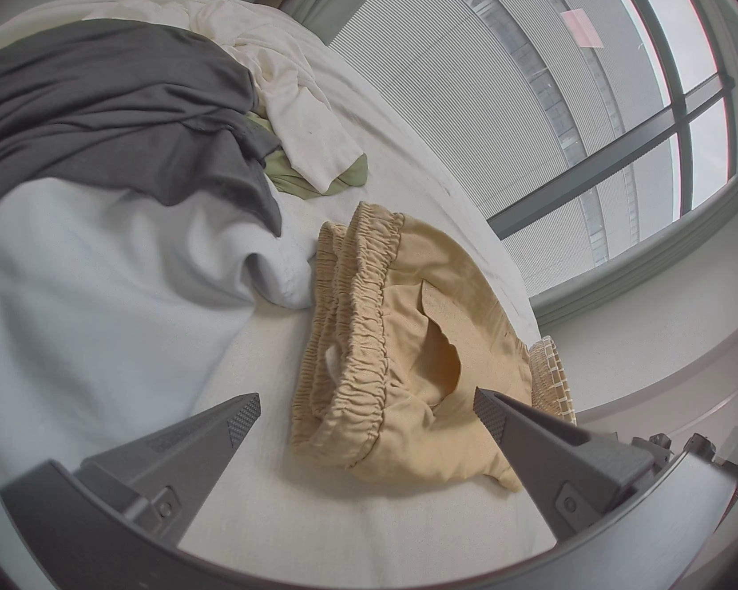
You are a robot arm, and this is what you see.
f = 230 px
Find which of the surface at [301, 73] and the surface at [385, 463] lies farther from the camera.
The surface at [301, 73]
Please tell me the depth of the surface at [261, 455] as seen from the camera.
Approximately 9.3 cm
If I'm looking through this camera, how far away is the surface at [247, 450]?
Approximately 9.0 cm
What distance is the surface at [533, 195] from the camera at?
Approximately 112.1 cm
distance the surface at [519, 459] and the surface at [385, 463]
Approximately 6.4 cm
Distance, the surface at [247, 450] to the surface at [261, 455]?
Approximately 0.8 cm
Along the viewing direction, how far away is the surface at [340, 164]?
Approximately 20.6 cm
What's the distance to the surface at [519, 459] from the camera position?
Approximately 6.2 cm
